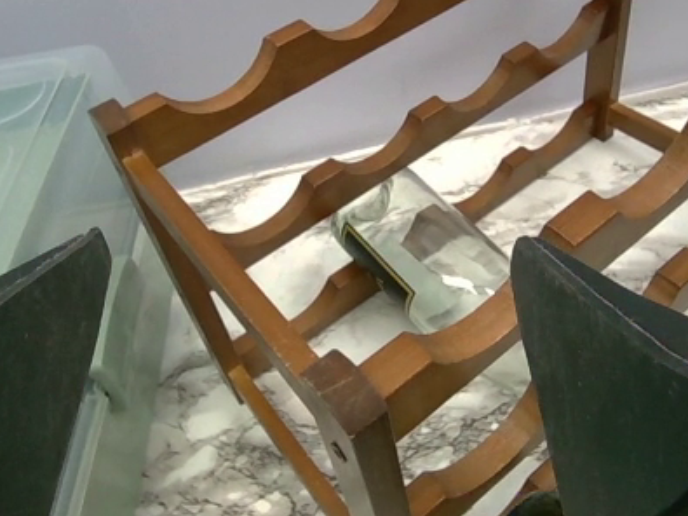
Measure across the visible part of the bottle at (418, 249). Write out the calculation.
True size ≈ 8.1 cm
Edge pixels: (379, 285), (459, 212)
Size in the image = √((459 − 379)² + (285 − 212)²) = 108 px
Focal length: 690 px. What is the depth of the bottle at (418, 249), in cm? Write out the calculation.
Distance from the camera = focal length × true size ÷ size in the image = 690 × 8.1 ÷ 108 = 51.8 cm
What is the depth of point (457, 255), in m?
0.496
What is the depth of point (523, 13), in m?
0.637
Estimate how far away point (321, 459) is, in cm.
47.3
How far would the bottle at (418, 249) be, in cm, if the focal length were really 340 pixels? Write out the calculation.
Distance from the camera = focal length × true size ÷ size in the image = 340 × 8.1 ÷ 108 = 25.5 cm
